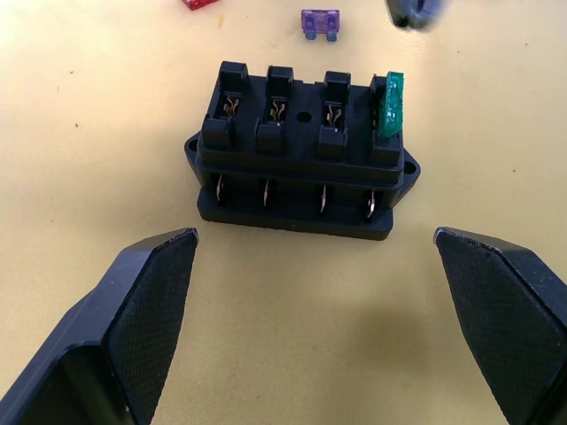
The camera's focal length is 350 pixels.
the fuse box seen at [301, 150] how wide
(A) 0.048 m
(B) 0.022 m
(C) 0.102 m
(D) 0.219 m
A
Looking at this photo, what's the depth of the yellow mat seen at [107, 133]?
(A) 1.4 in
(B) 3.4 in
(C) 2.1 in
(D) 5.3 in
D
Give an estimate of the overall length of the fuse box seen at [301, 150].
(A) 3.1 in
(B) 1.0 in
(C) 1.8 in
A
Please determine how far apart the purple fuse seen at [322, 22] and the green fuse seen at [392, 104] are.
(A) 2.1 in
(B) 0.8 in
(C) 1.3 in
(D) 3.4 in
D
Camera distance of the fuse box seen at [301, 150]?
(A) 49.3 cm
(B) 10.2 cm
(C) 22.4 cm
B
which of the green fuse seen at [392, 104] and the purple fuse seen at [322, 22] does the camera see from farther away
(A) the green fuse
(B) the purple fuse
B
